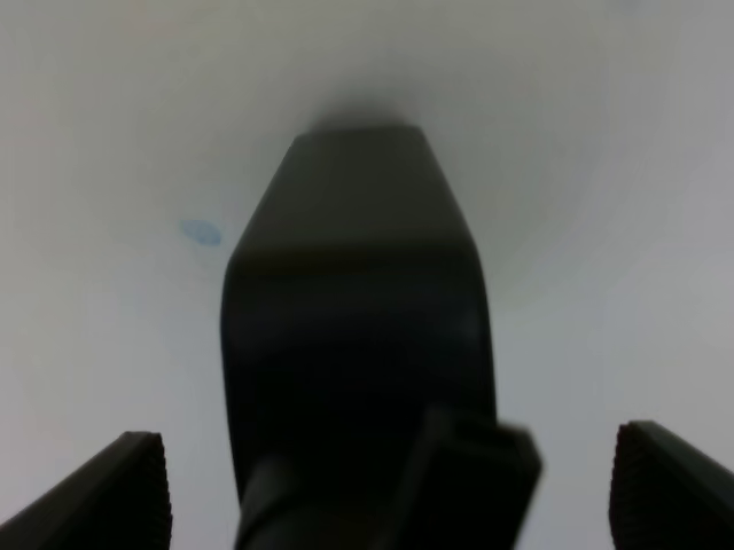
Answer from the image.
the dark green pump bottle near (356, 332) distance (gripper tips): 3.5 centimeters
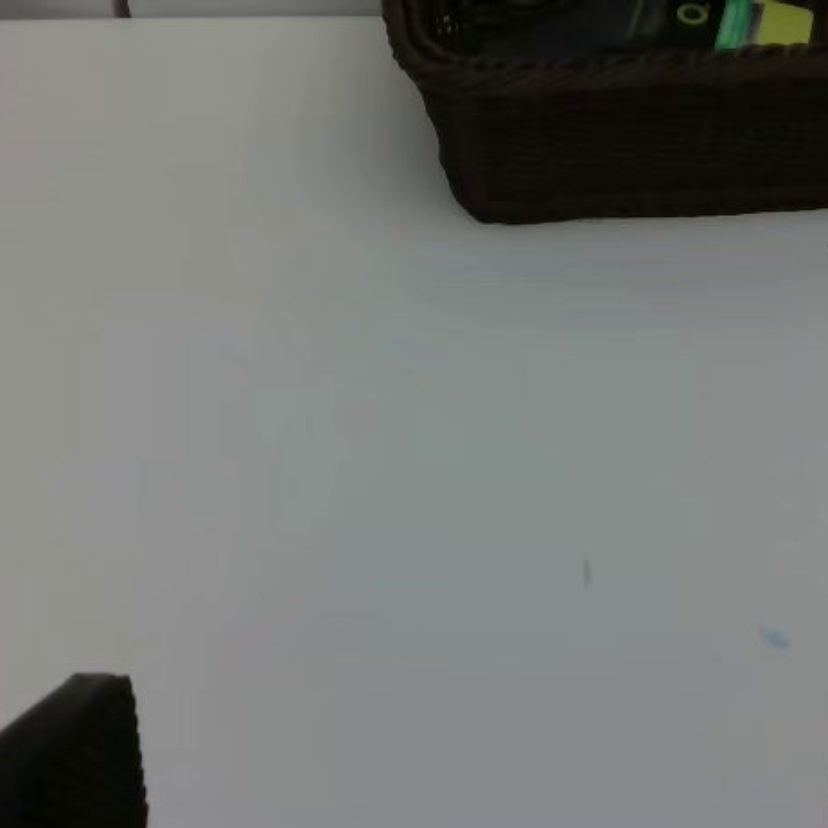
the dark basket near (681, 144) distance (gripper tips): 41.4 centimeters
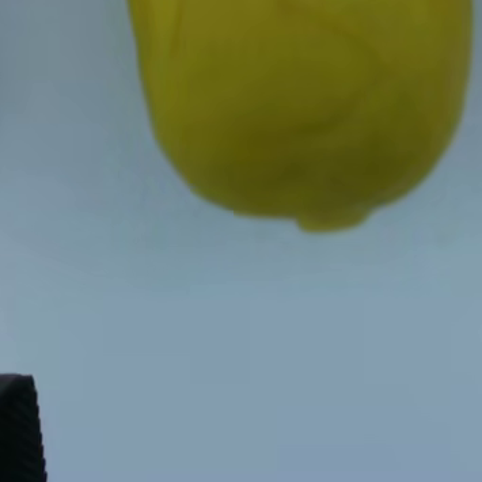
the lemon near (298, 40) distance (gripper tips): 5.6 centimeters
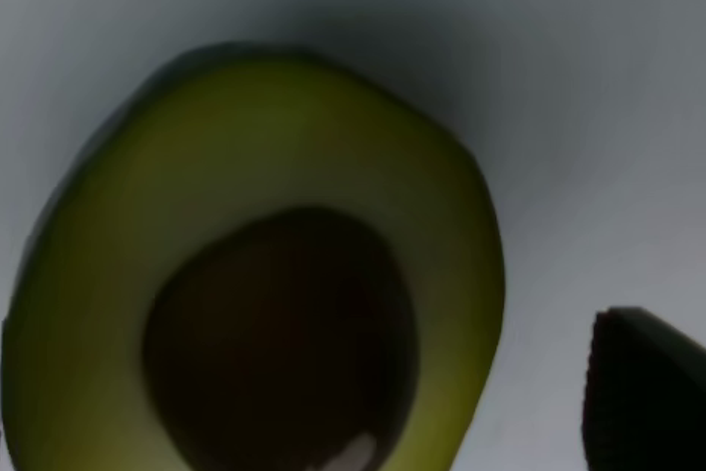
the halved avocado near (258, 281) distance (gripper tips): 2.4 centimeters
